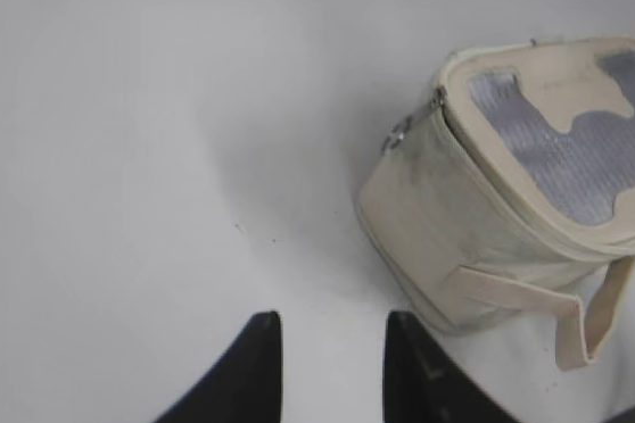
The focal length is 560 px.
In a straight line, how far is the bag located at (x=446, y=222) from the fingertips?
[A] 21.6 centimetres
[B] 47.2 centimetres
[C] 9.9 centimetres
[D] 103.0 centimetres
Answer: [A] 21.6 centimetres
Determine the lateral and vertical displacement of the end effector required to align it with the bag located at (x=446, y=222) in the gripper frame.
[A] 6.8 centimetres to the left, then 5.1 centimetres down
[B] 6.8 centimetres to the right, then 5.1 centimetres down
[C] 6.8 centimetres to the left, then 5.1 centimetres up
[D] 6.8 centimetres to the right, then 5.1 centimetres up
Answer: [B] 6.8 centimetres to the right, then 5.1 centimetres down
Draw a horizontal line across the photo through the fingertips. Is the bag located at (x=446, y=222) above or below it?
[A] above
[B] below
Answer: [A] above
